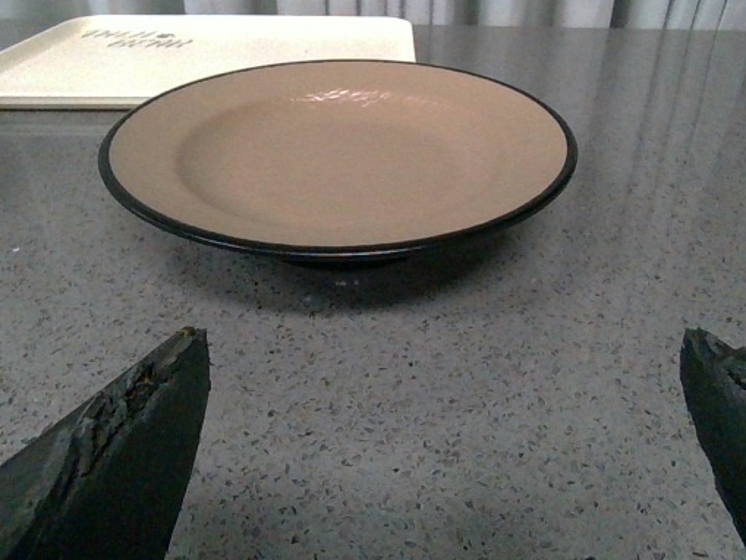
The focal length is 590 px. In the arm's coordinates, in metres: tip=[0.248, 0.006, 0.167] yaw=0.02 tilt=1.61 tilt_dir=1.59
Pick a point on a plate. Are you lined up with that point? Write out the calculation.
Plate: pixel (342, 150)
Going straight down, the gripper lands: below the image
Offset right in the image ≈ -0.033 m
Offset up in the image ≈ 0.233 m
Image right, in the arm's axes = (cos(yaw), sin(yaw)) = (cos(0.02), sin(0.02)) = (1.000, 0.020)
Image up, in the arm's axes = (-sin(yaw), cos(yaw)) = (-0.020, 1.000)
Move = offset right × image right + offset up × image up = -0.033 × (1.000, 0.020) + 0.233 × (-0.020, 1.000) = (-0.038, 0.232) m
New position = tip + move = (0.248, 0.006) + (-0.038, 0.232) = (0.210, 0.238) m
Distance to move = √((-0.038)² + 0.232²) = 0.235 m
Lined up (within 0.02 m)? 0.235 ≥ 0.02, so no
